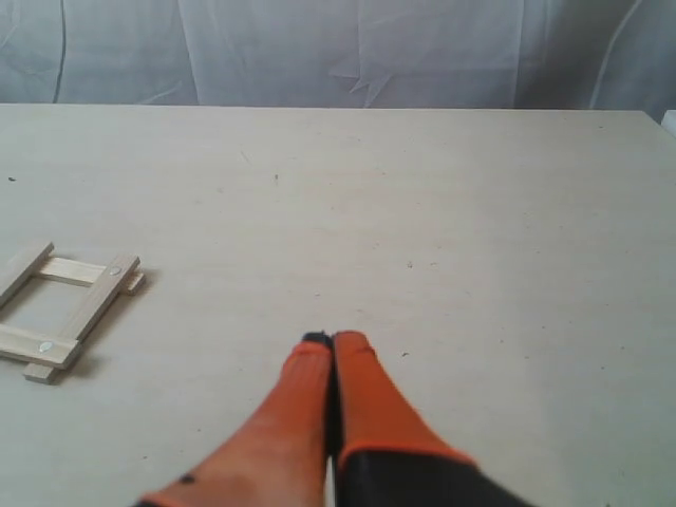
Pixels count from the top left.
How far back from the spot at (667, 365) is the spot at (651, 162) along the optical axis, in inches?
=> 8.1 inches
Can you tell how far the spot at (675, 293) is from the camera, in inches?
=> 15.2 inches
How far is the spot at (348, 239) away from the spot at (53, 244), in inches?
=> 9.3 inches
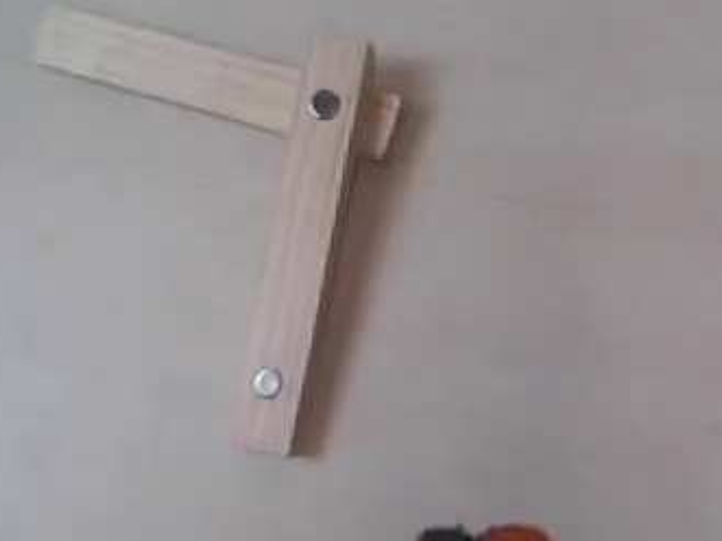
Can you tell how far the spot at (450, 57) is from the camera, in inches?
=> 11.6 inches
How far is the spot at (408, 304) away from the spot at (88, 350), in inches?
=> 3.6 inches
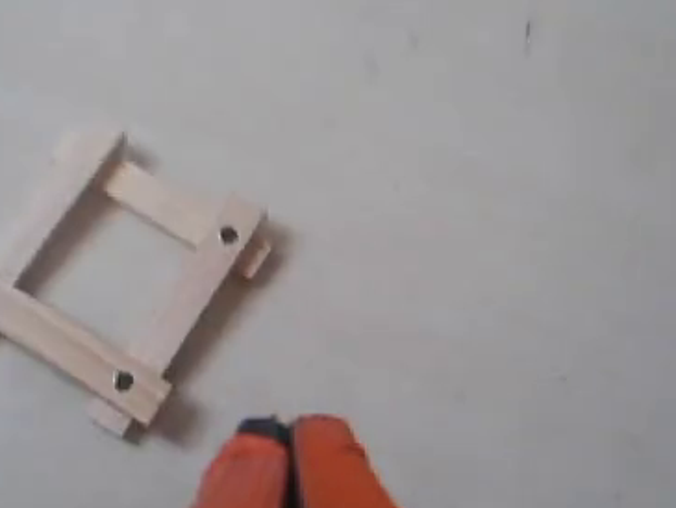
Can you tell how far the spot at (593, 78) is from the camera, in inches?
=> 17.5 inches
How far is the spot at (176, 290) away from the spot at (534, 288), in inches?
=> 6.0 inches
